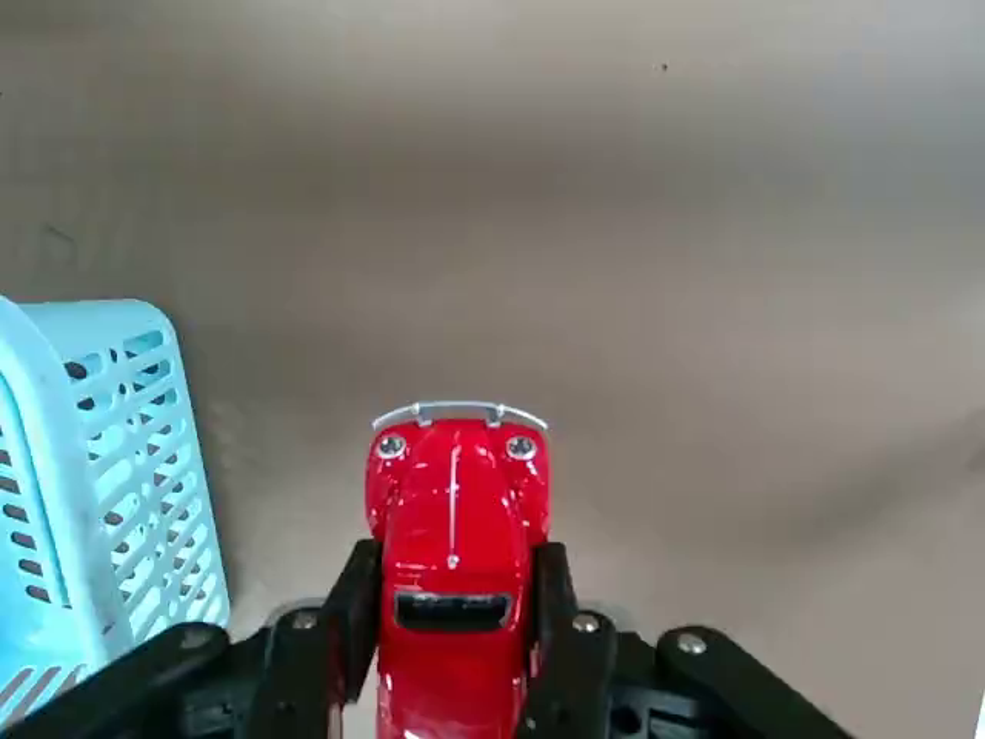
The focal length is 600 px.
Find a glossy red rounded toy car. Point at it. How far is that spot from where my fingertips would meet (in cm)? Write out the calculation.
Where the fingertips would meet: pixel (463, 571), depth ≈ 15.6 cm
Glossy red rounded toy car: pixel (454, 616), depth ≈ 12.6 cm
Forward = object depth − fingertip depth = 12.6 − 15.6 = -3.0 cm
Right of the fingertips ≈ 0.0 cm
Down from the fingertips ≈ 0.0 cm
Straight-line distance = √(forward² + right² + down²) = √((-3.0)² + 0.0² + 0.0²) = 3.0 cm
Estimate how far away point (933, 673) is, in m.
0.48
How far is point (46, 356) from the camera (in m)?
0.23
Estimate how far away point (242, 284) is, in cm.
39.0
